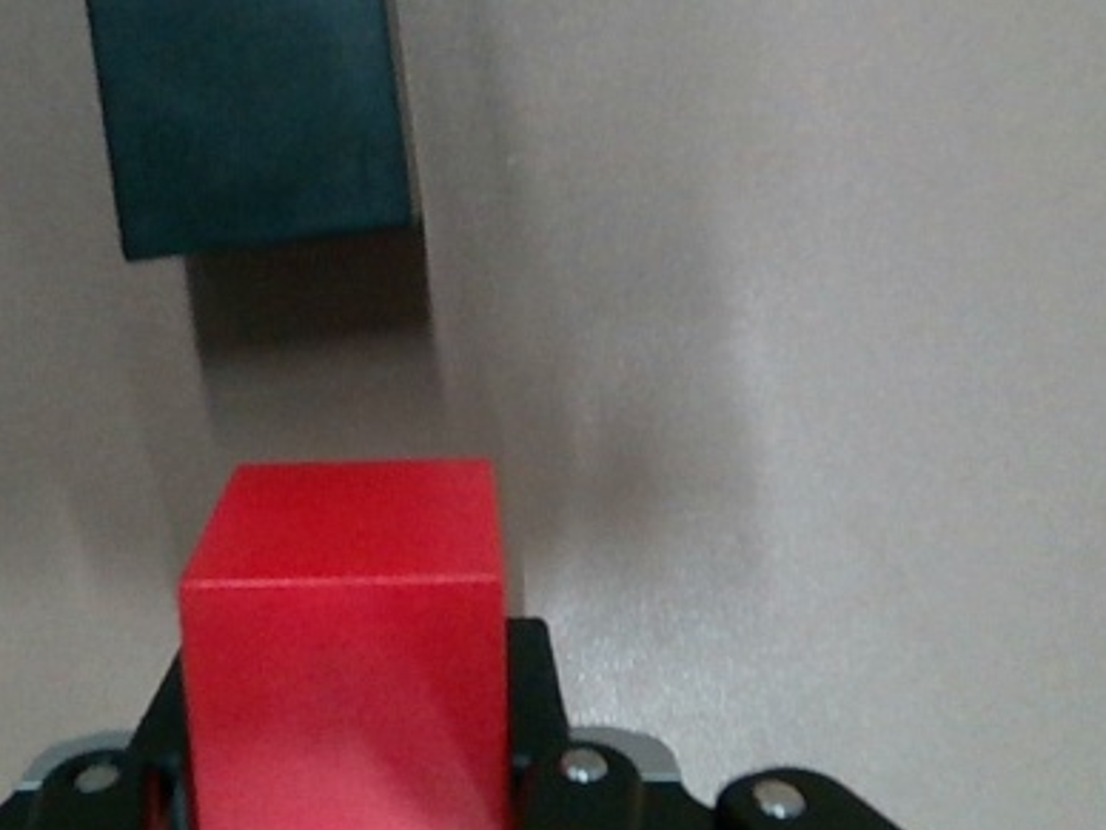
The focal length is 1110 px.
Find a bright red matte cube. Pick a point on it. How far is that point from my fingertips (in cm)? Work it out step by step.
Where the fingertips would meet: at (367, 677), depth ≈ 16.4 cm
Bright red matte cube: at (340, 586), depth ≈ 12.3 cm
Ahead = object depth − fingertip depth = 12.3 − 16.4 = -4.1 cm
Right of the fingertips ≈ 0.0 cm
Down from the fingertips ≈ -2.5 cm
Total distance = √(ahead² + right² + down²) = √((-4.1)² + 0.0² + (-2.5)²) = 4.8 cm
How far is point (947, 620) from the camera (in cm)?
16.4
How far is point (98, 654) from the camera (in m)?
0.167
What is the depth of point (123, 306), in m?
0.163
